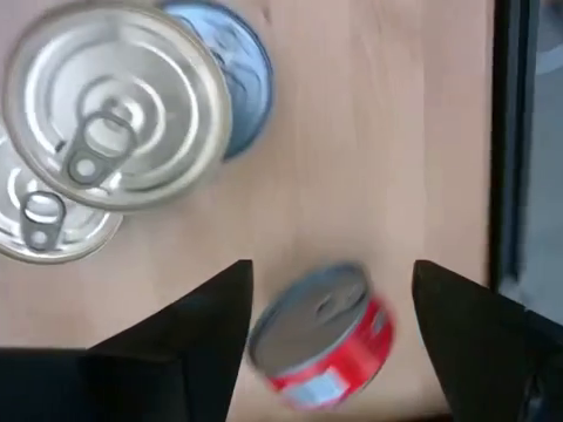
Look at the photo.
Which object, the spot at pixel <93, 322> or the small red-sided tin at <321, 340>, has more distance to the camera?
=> The spot at pixel <93, 322>.
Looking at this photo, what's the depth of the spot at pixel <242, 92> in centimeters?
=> 20.0 cm.
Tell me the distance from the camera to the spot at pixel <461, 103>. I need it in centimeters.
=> 24.3 cm.
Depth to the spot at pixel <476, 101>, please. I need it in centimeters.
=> 24.4 cm.
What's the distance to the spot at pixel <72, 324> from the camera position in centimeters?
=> 24.8 cm.
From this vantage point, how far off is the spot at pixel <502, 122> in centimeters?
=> 24.9 cm.
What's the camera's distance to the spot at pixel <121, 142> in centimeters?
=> 15.4 cm.
